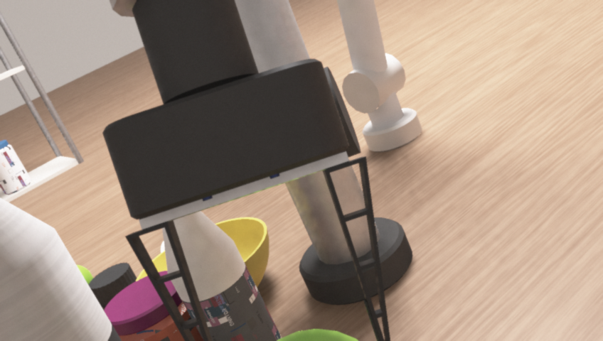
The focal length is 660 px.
What's the range from the camera to the point at (166, 241)? Report lengths in cm.
52.7

Range to the bottle at (220, 283)? Report lengths in cm.
52.5

What depth does the camera see the cap at (111, 282) at? Report lengths in cm.
87.5

What's the distance from my viewpoint to the point at (50, 313)? Report lengths in cm.
40.2

Find which of the point at (218, 250) and the point at (190, 142) lies farther from the camera.
point at (218, 250)

